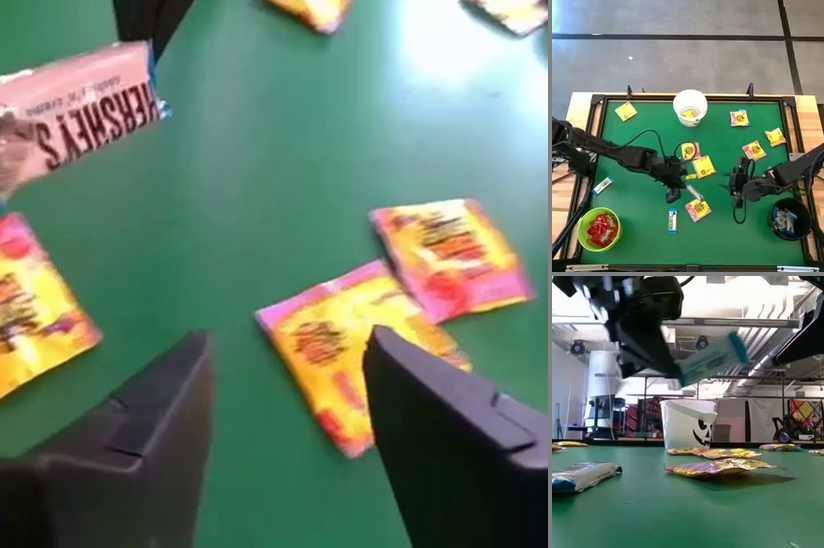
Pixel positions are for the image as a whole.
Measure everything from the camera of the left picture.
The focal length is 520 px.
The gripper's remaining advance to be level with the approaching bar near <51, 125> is 0.060 m.
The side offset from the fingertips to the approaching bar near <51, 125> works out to 0.068 m to the left.
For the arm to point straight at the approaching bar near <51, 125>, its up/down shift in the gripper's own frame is 0.040 m up.
